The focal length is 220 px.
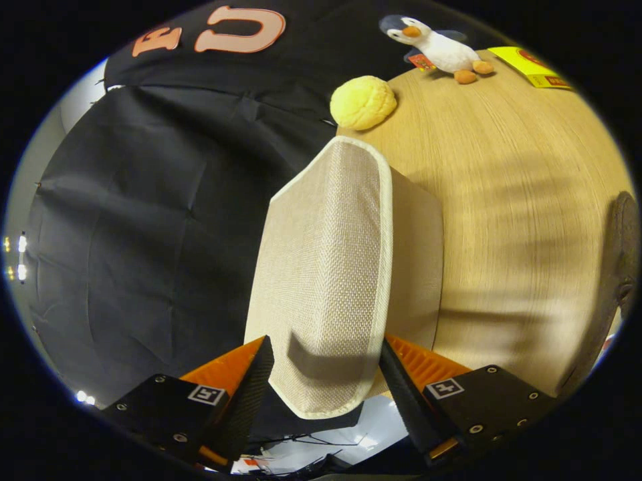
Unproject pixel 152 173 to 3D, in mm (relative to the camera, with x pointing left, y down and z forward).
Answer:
(654, -311, 632)

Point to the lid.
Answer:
(324, 267)

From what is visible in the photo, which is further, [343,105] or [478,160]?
[343,105]

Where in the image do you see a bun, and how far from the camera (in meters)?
[362, 101], 0.368 meters

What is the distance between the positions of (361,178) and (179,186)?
0.81 m

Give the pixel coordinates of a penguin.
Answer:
[437,47]

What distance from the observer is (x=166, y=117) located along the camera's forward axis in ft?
2.09

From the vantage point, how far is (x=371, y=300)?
0.432 ft

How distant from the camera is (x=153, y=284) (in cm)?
59.1

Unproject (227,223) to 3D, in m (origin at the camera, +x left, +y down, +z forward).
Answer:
(0.354, -0.077, 0.782)

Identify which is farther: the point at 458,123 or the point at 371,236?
the point at 458,123

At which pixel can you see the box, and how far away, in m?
(417,267), 0.203 m

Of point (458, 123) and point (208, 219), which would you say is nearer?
point (458, 123)

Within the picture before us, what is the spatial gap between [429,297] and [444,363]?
0.14 metres

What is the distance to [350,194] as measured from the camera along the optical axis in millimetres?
149

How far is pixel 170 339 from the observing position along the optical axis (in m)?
0.57

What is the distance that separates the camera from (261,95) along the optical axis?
2.520 ft

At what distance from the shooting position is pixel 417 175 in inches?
12.22

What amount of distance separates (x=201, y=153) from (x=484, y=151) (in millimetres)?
926

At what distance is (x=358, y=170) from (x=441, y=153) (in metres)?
0.21

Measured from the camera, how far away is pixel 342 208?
14.6cm

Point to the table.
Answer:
[521,200]
